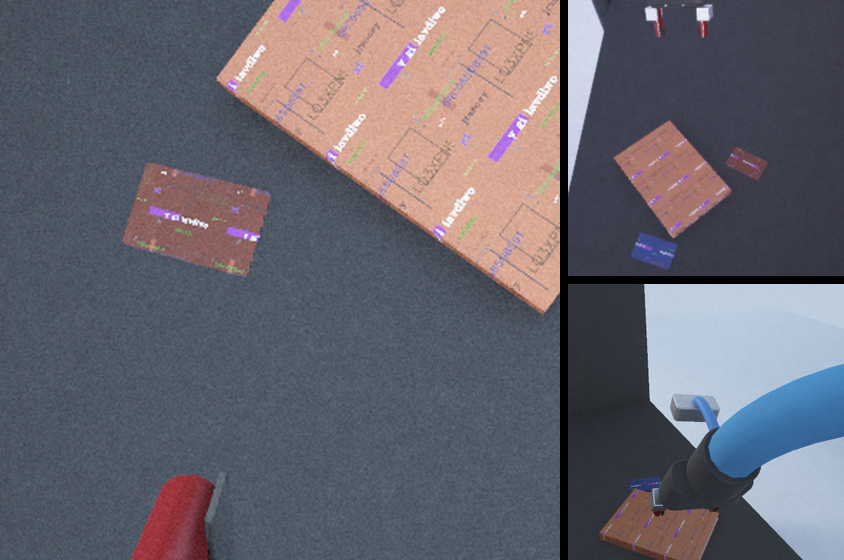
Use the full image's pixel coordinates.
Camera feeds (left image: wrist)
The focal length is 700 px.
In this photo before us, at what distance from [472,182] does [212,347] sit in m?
0.18

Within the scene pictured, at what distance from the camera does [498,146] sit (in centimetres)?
37.4

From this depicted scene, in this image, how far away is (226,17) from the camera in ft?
1.50

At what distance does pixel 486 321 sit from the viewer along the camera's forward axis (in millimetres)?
385

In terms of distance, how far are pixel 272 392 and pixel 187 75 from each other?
209 mm

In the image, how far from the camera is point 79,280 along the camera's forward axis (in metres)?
0.47

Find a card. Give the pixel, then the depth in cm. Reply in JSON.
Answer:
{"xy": [197, 219], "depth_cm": 44.6}

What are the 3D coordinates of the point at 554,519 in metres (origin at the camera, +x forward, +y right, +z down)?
(0.361, 0.146, 0.128)

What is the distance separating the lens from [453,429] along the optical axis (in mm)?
383

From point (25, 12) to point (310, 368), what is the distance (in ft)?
1.03

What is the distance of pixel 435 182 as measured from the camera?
382mm

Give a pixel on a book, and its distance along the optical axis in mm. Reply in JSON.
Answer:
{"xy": [474, 99], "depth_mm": 381}

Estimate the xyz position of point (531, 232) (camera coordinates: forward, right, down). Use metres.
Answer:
(0.363, 0.135, -0.025)

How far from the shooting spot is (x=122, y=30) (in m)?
0.48

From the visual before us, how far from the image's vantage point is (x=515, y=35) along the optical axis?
0.38 metres
